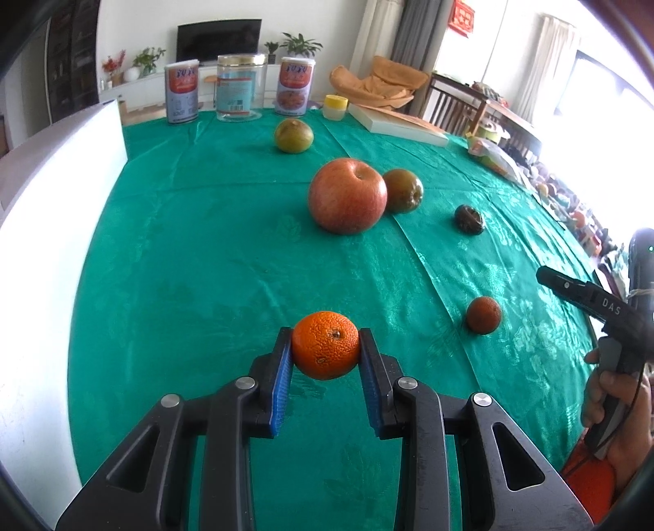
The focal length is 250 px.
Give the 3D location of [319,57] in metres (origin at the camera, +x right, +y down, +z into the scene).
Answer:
(-0.054, -2.284, 1.988)

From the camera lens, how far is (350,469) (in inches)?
4.27

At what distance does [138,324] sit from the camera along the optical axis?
135mm

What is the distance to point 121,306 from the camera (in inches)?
5.46

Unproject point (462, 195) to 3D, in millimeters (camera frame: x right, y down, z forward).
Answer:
(215, -118, 338)

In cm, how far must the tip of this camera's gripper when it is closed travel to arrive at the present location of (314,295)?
5.2

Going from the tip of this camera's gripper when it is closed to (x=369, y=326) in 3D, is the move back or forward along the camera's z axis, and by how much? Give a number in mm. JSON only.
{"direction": "forward", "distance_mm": 39}

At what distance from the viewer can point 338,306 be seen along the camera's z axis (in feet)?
0.580

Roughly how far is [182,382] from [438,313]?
191 mm

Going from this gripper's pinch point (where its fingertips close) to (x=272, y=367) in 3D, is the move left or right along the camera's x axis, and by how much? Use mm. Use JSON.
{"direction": "left", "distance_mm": 18}

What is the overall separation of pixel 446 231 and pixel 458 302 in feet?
0.330

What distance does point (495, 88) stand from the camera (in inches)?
72.00

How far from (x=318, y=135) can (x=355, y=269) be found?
28.0 centimetres

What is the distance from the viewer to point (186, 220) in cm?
20.2

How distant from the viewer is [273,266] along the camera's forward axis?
0.619 feet

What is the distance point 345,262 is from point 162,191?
209 mm

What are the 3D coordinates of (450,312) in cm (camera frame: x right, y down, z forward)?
(10.6, 3.5, 19.0)

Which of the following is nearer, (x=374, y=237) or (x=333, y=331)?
(x=333, y=331)

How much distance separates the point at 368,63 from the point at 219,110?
2.548 m

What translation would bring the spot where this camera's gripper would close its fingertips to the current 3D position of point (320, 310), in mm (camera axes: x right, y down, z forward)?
(-2, -8, 42)

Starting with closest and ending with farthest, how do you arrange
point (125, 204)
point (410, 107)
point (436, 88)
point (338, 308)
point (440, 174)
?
1. point (338, 308)
2. point (125, 204)
3. point (440, 174)
4. point (436, 88)
5. point (410, 107)

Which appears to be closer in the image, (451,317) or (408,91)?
(451,317)

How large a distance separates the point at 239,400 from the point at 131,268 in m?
0.164

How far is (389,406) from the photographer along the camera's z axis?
0.069 m

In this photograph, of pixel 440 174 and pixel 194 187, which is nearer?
pixel 194 187

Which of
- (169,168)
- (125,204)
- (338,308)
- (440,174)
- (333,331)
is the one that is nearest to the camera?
(333,331)

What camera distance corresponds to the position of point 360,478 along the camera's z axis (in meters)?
0.106
